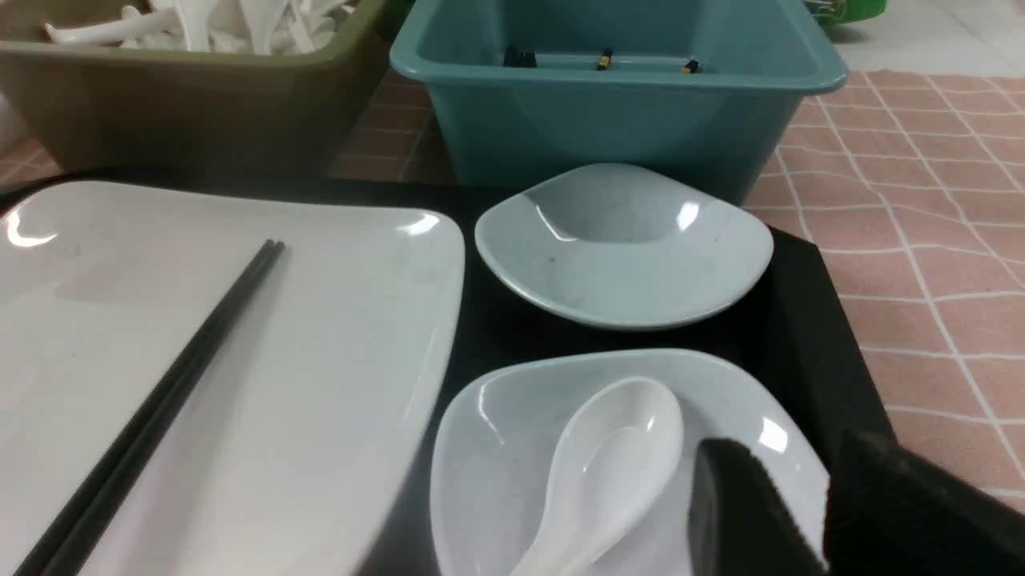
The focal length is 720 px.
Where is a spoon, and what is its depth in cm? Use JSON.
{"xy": [621, 441], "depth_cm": 28.7}
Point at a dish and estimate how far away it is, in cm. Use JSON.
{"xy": [613, 245], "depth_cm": 39.5}
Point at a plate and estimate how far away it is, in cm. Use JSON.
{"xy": [510, 410], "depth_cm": 28.7}
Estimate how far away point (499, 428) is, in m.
0.284
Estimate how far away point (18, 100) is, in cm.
40.5
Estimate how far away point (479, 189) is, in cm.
42.2
